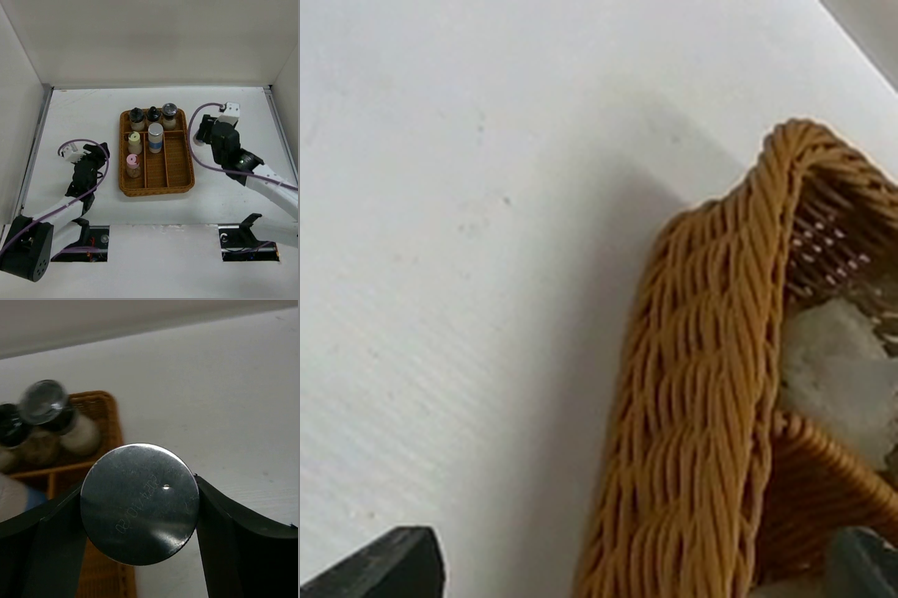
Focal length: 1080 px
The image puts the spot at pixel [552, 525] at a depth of 29 cm.
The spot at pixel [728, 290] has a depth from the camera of 30 cm.
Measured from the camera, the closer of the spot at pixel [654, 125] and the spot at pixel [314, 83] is the spot at pixel [314, 83].
